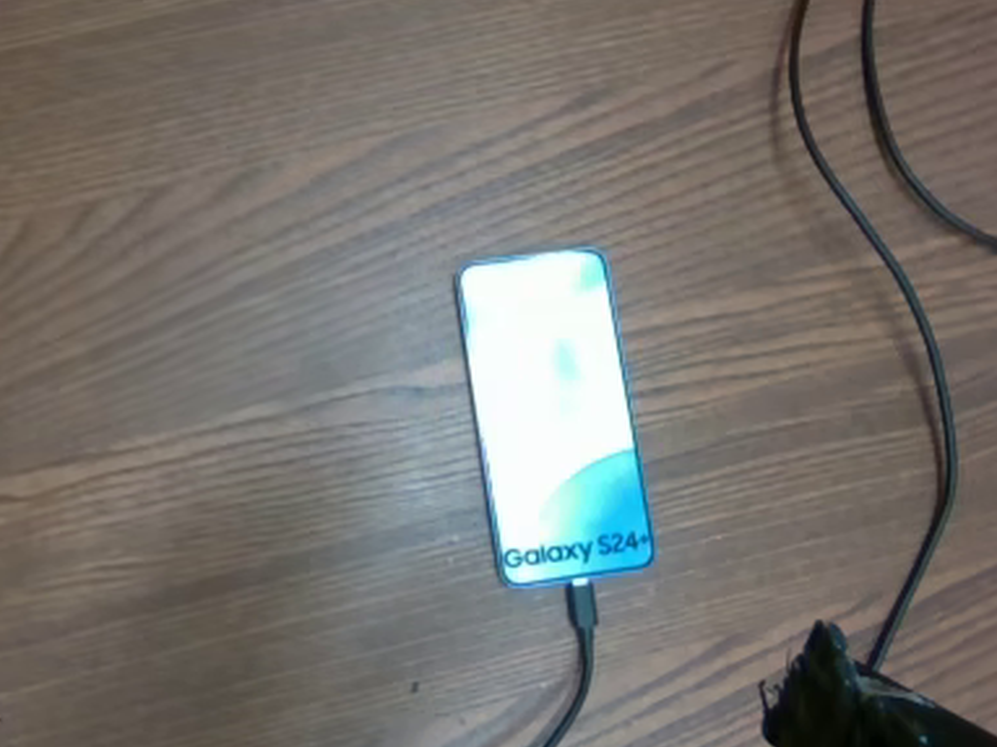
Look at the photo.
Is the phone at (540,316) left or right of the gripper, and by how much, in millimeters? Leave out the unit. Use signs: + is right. 70
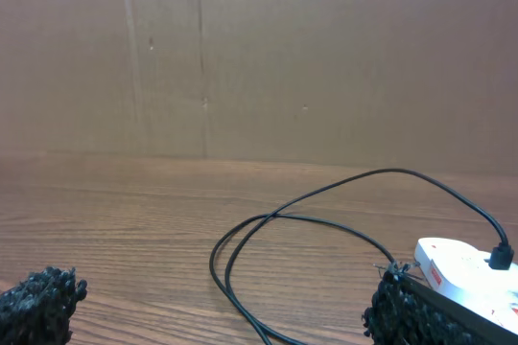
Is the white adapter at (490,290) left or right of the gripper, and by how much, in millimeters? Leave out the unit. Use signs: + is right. 217
